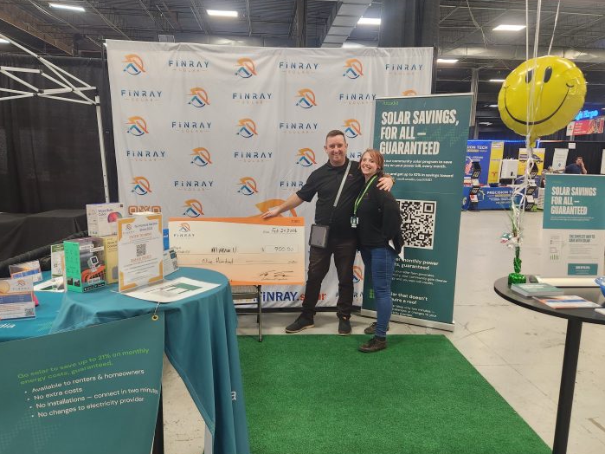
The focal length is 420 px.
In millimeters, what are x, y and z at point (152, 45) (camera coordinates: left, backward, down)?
(1301, -3685, -1575)

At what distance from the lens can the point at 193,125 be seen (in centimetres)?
383

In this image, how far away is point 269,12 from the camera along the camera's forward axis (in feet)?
33.0

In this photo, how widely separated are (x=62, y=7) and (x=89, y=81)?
6287 millimetres

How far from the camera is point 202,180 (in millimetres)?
3903

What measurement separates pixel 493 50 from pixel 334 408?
1317cm

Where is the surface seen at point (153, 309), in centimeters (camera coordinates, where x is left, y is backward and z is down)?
(50, -142, 28)

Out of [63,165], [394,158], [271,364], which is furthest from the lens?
[63,165]

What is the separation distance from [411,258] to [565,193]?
1744 millimetres

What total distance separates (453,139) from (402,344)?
172 centimetres

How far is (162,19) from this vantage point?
10.7m

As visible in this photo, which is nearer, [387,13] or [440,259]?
[440,259]

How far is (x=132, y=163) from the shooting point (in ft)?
12.5

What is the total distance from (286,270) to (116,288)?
1986 millimetres

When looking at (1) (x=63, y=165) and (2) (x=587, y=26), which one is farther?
(2) (x=587, y=26)

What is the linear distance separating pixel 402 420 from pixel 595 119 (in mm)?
20343

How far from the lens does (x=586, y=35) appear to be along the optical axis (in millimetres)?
12408

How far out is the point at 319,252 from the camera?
3.60m

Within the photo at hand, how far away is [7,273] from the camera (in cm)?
237

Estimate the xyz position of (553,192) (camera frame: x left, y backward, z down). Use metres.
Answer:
(-1.22, -2.06, -0.17)

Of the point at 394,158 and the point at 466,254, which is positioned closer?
the point at 394,158

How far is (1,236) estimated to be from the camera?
13.2 feet

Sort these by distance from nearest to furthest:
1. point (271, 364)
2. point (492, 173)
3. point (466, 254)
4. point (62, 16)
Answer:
point (271, 364) → point (466, 254) → point (62, 16) → point (492, 173)
